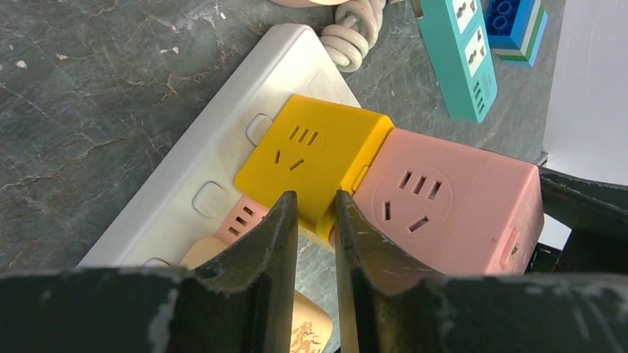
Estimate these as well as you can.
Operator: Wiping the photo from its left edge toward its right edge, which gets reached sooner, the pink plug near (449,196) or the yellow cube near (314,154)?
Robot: The yellow cube.
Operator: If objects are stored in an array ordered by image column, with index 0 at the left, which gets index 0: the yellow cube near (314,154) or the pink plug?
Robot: The yellow cube.
